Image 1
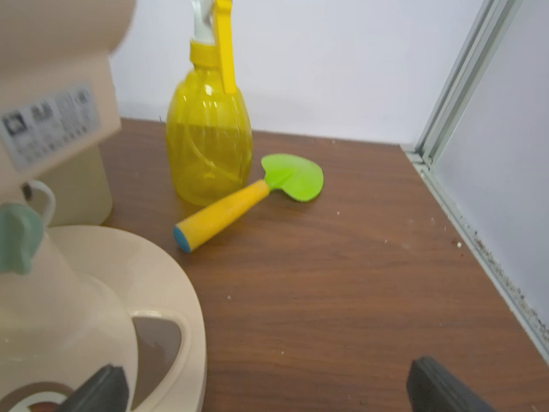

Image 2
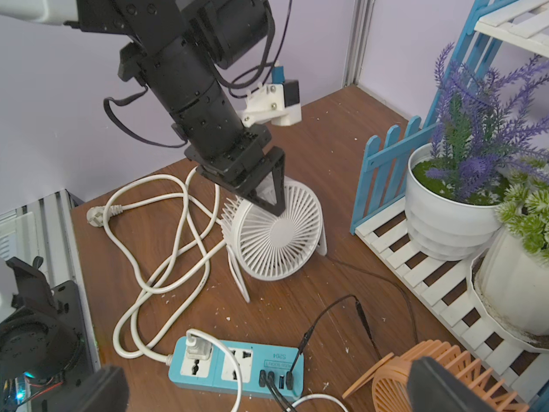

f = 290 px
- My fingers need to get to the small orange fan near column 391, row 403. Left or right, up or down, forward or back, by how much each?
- right by 13.2 cm, down by 18.7 cm and forward by 11.1 cm
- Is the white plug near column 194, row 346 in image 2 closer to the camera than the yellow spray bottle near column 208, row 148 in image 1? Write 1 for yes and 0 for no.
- 0
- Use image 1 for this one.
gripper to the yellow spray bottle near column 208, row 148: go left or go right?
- left
